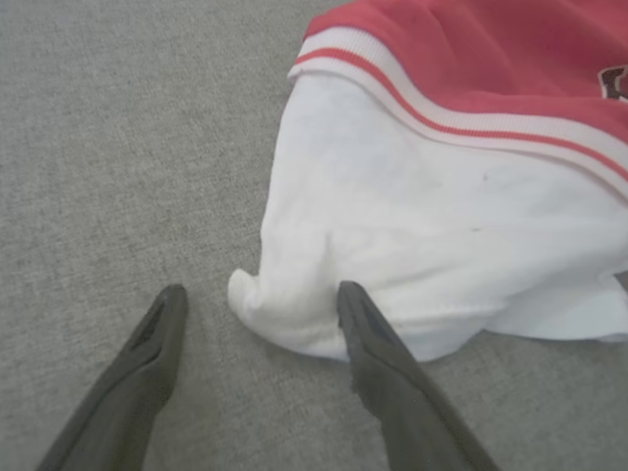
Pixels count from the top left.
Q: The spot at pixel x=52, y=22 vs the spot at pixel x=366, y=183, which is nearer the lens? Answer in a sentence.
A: When the spot at pixel x=52, y=22 and the spot at pixel x=366, y=183 are compared by distance to the camera, the closer is the spot at pixel x=366, y=183.
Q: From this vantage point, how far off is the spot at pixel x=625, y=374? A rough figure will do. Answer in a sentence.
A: Along the camera's viewing axis, the spot at pixel x=625, y=374 is 5 in out.
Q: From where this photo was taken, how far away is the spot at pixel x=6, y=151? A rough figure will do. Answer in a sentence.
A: The spot at pixel x=6, y=151 has a depth from the camera of 4 in.
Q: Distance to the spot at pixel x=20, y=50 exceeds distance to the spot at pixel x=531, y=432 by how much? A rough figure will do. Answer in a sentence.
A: The range offset of the spot at pixel x=20, y=50 beyond the spot at pixel x=531, y=432 is 1 in.
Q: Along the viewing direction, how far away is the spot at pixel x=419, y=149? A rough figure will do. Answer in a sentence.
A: From where the picture was taken, the spot at pixel x=419, y=149 is about 5 in away.
